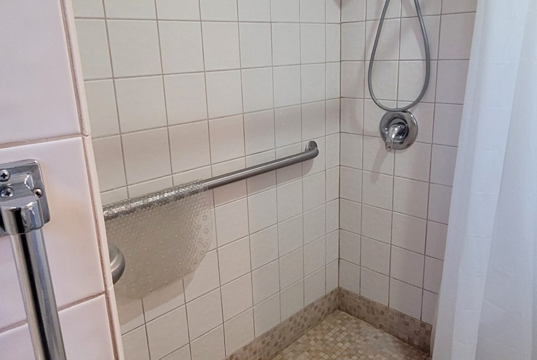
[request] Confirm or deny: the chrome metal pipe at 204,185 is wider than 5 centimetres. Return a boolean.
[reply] false
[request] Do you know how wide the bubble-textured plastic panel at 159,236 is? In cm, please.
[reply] I'd put it at 39.6 centimetres.
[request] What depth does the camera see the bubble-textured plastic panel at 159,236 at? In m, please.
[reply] About 1.746 metres.
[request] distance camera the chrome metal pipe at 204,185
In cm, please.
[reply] 181.8 centimetres or so.
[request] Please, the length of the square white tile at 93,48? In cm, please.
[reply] I'd say 15.5 centimetres.
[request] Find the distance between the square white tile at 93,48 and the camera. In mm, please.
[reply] The depth is 1590 millimetres.
